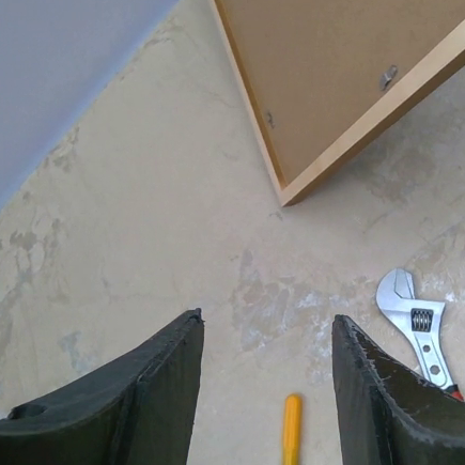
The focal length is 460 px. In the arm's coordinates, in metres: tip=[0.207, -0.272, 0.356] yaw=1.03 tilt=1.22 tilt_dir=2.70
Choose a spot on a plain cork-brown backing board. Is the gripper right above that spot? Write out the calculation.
Plain cork-brown backing board: pixel (318, 39)
Spot straight below the gripper: (376, 389)
Error right in the image ≈ -0.018 m
Error up in the image ≈ 0.304 m
Image right, in the arm's axes = (cos(yaw), sin(yaw)) = (cos(1.03), sin(1.03)) = (0.515, 0.857)
Image up, in the arm's axes = (-sin(yaw), cos(yaw)) = (-0.857, 0.515)
Move = error right × image right + error up × image up = -0.018 × (0.515, 0.857) + 0.304 × (-0.857, 0.515) = (-0.270, 0.141) m
New position = tip + move = (0.207, -0.272) + (-0.270, 0.141) = (-0.063, -0.131) m
Distance to move = √((-0.270)² + 0.141²) = 0.305 m
Lined up (within 0.02 m)? 0.305 ≥ 0.02, so no
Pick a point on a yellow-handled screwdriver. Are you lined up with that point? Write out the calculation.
Yellow-handled screwdriver: pixel (293, 402)
Spot straight below the gripper: (376, 389)
Error right in the image ≈ -0.080 m
Error up in the image ≈ -0.012 m
Image right, in the arm's axes = (cos(yaw), sin(yaw)) = (cos(1.03), sin(1.03)) = (0.515, 0.857)
Image up, in the arm's axes = (-sin(yaw), cos(yaw)) = (-0.857, 0.515)
Move = error right × image right + error up × image up = -0.080 × (0.515, 0.857) + (-0.012) × (-0.857, 0.515) = (-0.031, -0.075) m
New position = tip + move = (0.207, -0.272) + (-0.031, -0.075) = (0.176, -0.347) m
Distance to move = √((-0.031)² + (-0.075)²) = 0.081 m
Lined up (within 0.02 m)? 0.081 ≥ 0.02, so no
